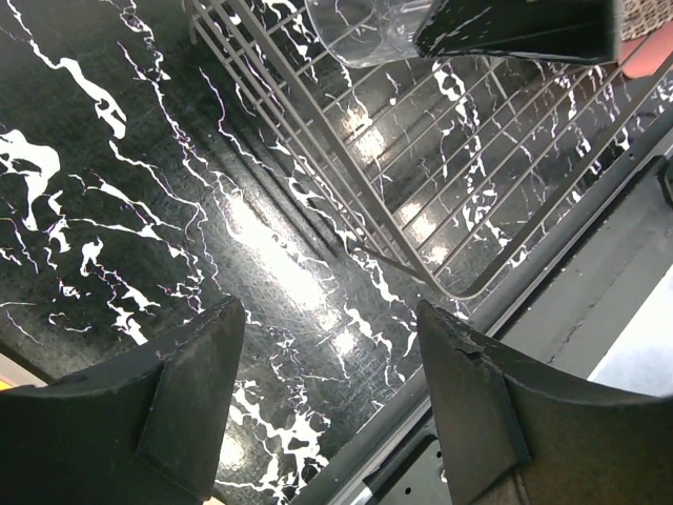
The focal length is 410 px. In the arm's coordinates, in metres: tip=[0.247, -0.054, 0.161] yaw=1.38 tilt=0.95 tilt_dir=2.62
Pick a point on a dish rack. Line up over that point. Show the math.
Dish rack: at (424, 174)
Going straight down, the gripper lands at: (246, 285)
Error right in the picture: about 0.148 m
Error up in the picture: about 0.092 m
Picture right, in the arm's axes = (cos(yaw), sin(yaw)) = (cos(1.38), sin(1.38)) = (0.190, 0.982)
Picture up, in the arm's axes = (-sin(yaw), cos(yaw)) = (-0.982, 0.190)
Move = error right * picture right + error up * picture up = 0.148 * (0.190, 0.982) + 0.092 * (-0.982, 0.190) = (-0.062, 0.163) m
New position = tip + move = (0.247, -0.054) + (-0.062, 0.163) = (0.185, 0.109) m
Length of the move = sqrt((-0.062)^2 + 0.163^2) = 0.174 m
Lined up to begin with (within 0.02 m)? 0.174 >= 0.02, so no
